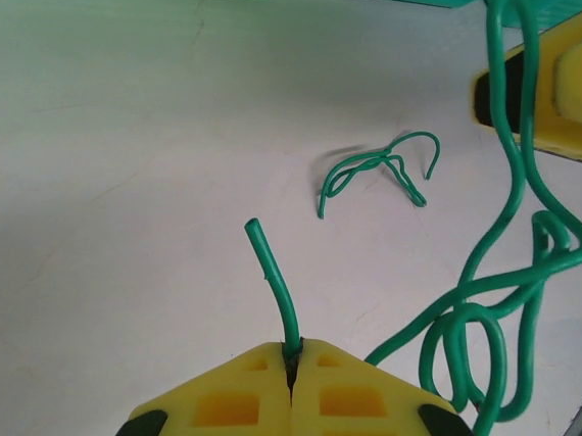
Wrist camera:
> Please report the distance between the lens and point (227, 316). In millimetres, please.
193 millimetres.
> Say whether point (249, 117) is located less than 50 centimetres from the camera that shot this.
Yes.
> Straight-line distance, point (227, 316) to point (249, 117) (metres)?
0.117 metres.
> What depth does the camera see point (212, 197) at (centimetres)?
21.0 centimetres.
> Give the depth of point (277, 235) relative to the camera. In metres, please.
0.223 metres.
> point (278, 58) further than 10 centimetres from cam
Yes.
